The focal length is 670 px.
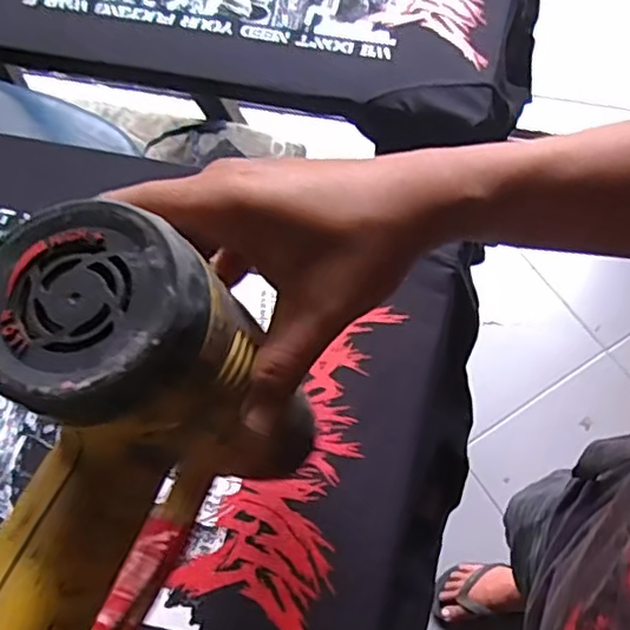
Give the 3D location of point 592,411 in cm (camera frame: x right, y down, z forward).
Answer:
(60.7, 21.0, 137.9)

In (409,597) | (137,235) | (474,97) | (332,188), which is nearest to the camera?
(137,235)

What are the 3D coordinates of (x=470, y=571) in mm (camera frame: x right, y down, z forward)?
(292, 480, 1201)

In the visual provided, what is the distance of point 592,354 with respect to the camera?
4.384 ft

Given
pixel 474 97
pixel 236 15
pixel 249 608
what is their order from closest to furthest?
pixel 249 608 < pixel 474 97 < pixel 236 15

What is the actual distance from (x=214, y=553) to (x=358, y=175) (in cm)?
27.5

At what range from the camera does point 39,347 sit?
0.215 m

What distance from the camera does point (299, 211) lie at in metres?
0.253

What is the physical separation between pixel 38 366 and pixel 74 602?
0.077 meters

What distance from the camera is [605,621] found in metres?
0.272

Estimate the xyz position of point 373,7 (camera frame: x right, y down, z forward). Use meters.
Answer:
(0.056, -0.272, 0.615)

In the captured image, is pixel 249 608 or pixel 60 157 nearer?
pixel 249 608

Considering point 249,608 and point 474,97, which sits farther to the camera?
point 474,97

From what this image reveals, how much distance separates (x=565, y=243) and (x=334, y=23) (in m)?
0.383

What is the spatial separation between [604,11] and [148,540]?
2416mm

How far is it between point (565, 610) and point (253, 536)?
202 mm

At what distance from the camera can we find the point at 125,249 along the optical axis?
221 mm

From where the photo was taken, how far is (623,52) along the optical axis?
2212mm

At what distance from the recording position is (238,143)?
1252mm

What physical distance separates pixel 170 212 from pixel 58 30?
480mm

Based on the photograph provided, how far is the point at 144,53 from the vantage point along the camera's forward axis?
63.1 cm

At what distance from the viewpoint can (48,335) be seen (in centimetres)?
21.6
